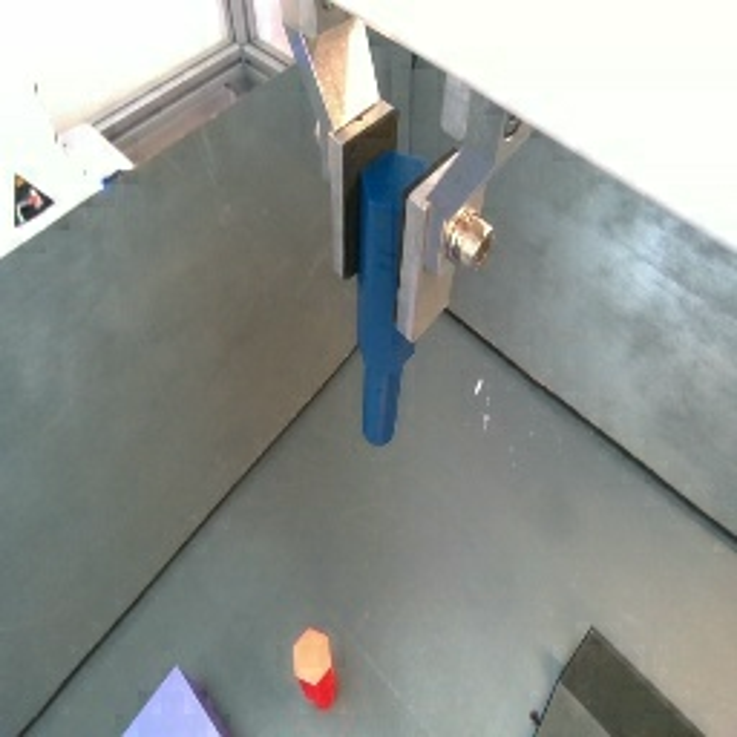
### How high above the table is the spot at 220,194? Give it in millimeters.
132 millimeters

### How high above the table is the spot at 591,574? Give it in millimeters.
0 millimeters

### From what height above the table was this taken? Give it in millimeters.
370 millimeters

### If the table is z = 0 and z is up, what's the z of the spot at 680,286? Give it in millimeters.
98 millimeters

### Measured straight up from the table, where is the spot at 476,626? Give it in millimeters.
0 millimeters

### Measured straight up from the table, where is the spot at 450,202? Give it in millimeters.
304 millimeters

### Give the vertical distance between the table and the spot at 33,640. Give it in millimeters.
33 millimeters

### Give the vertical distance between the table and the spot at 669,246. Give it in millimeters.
114 millimeters

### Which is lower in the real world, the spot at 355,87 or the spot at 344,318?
the spot at 344,318

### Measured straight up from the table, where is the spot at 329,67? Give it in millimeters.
314 millimeters

